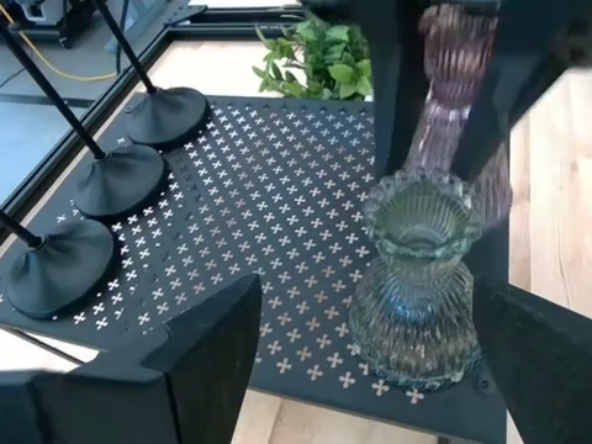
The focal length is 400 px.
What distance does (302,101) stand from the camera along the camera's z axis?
0.323 meters

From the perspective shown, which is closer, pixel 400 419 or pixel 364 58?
pixel 400 419

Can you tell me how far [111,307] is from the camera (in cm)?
24.0

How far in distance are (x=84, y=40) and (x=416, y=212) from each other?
11.436 ft

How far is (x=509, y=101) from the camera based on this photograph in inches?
5.35

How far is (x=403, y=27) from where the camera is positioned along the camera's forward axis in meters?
0.153

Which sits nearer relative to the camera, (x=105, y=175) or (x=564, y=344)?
(x=564, y=344)

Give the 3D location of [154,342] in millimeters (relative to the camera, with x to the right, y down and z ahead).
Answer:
(-24, 21, 71)

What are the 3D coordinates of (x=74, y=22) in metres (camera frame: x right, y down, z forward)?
(-1.590, -1.439, 3.033)

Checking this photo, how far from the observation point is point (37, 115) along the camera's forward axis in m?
2.490

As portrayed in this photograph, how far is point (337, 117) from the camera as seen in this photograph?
0.303m

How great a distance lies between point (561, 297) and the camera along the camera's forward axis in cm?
31.7

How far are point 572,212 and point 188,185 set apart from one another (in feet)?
1.148

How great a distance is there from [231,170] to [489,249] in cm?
18.0

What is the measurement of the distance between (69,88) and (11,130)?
0.422 m

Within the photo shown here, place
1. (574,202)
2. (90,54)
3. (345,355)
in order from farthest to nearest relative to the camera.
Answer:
1. (90,54)
2. (574,202)
3. (345,355)

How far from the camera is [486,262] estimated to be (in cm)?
20.7
